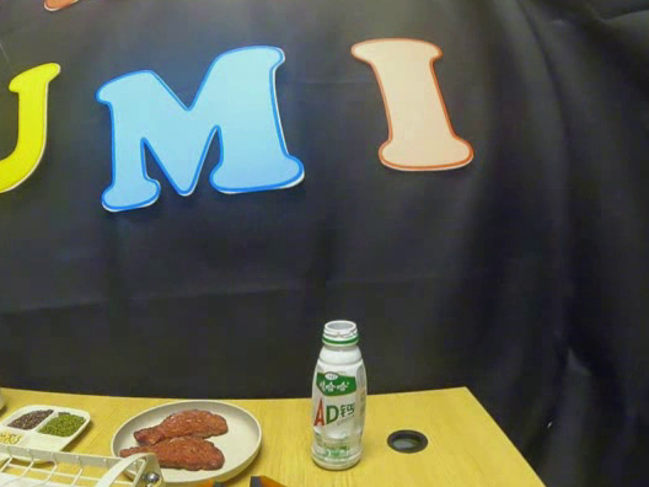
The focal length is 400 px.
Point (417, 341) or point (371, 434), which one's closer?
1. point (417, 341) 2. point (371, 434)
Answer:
2.
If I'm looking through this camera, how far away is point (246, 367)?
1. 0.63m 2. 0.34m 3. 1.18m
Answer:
1.
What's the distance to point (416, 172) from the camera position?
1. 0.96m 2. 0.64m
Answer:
2.
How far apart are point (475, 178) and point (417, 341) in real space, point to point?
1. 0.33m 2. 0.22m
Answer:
1.
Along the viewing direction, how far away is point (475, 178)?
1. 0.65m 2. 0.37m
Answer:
1.
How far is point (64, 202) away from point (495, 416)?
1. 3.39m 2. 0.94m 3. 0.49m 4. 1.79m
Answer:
2.
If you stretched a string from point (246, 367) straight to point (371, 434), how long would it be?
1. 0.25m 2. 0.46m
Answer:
1.
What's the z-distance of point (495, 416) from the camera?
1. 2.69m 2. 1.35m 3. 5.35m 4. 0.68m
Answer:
4.
